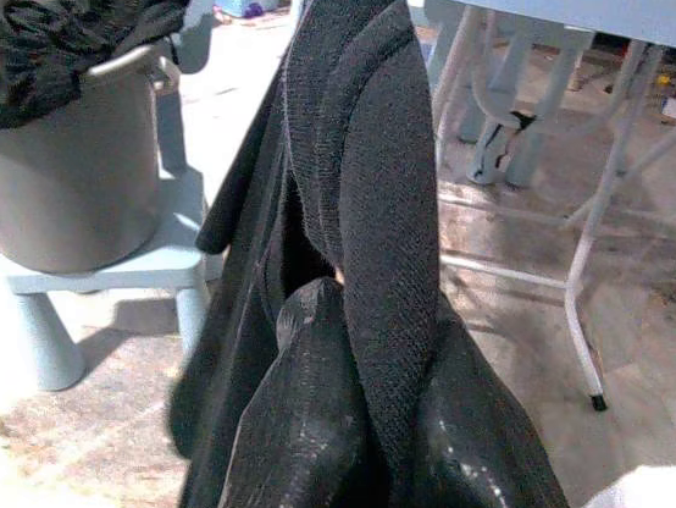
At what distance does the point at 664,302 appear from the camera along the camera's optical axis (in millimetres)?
1223

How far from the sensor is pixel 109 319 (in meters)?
1.002

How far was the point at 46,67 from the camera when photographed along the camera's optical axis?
47.8 centimetres

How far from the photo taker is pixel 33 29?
52.2cm

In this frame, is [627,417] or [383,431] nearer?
[383,431]

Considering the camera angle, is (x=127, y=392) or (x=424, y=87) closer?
(x=424, y=87)

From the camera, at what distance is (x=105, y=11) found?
1.990ft

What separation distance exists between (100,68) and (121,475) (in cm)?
63.6

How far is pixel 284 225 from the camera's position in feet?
0.394

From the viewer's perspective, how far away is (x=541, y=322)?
44.60 inches

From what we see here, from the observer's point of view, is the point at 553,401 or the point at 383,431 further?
the point at 553,401

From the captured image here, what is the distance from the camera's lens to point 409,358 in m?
0.060

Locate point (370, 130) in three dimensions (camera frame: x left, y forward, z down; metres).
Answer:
(-0.004, 0.068, -0.017)

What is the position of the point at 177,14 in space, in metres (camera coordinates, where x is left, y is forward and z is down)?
(0.210, 0.642, -0.314)

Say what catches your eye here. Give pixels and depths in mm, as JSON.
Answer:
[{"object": "black fabric", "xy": [365, 221], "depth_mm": 65}]

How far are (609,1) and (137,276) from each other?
673 millimetres

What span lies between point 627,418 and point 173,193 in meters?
0.981

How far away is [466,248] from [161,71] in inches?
35.42
